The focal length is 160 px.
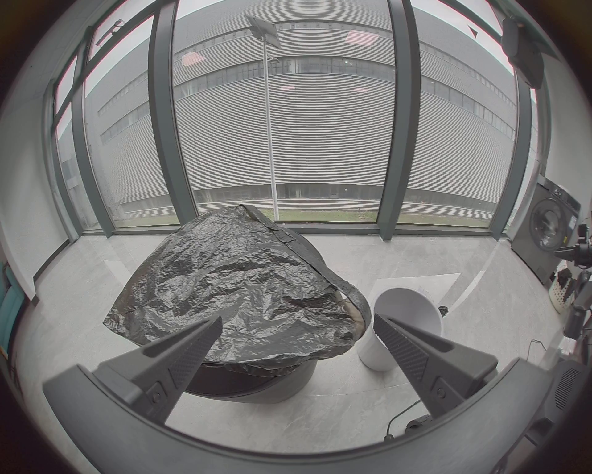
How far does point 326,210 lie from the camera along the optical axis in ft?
3.647

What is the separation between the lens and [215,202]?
1.090 m

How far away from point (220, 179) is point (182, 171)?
0.297 metres

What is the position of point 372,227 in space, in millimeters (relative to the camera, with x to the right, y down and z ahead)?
(565, -79, 1121)

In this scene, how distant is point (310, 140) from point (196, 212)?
3.233ft

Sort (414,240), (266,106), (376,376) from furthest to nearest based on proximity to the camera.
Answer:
(414,240)
(266,106)
(376,376)

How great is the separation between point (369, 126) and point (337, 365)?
3.867 ft

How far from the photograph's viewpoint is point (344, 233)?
3.715 feet

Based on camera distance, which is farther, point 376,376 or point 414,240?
point 414,240

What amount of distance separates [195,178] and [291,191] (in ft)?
2.297

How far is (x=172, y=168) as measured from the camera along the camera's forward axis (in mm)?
836

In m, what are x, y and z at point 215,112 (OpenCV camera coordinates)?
(-0.496, -0.760, 0.747)

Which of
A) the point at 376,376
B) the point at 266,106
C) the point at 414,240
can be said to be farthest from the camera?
the point at 414,240

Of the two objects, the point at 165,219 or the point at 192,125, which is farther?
the point at 165,219

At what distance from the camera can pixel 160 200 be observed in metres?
1.051

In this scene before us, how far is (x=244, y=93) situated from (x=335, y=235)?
1.087 meters

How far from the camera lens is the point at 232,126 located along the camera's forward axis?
31.63 inches

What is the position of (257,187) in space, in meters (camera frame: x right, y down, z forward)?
(-0.262, -0.337, 1.026)

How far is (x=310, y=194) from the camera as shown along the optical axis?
3.448ft

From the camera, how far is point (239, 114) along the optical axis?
76.2 centimetres

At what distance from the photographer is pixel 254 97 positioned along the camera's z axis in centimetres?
70.8

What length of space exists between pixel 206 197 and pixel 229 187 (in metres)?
0.210

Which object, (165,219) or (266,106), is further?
(165,219)
